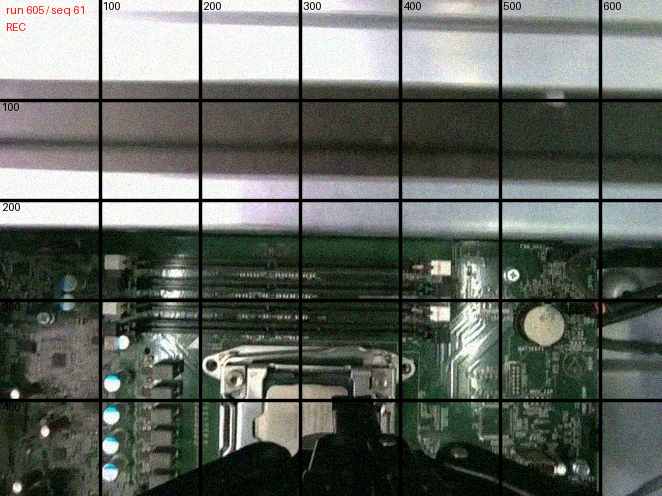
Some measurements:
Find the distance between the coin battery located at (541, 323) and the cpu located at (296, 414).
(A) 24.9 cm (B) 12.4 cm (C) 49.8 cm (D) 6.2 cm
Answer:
(B)
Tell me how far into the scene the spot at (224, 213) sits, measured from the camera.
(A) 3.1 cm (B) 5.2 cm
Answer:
(B)
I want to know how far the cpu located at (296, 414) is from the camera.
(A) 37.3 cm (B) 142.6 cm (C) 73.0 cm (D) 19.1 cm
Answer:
(D)
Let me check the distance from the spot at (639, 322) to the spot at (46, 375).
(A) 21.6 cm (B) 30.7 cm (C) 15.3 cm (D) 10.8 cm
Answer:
(B)
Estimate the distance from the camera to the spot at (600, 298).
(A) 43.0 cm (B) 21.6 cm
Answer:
(B)
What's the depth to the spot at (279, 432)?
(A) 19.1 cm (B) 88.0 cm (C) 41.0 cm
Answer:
(A)
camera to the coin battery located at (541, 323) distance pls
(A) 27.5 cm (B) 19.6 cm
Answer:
(B)
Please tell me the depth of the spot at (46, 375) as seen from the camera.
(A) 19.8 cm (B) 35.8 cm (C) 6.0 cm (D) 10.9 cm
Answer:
(A)
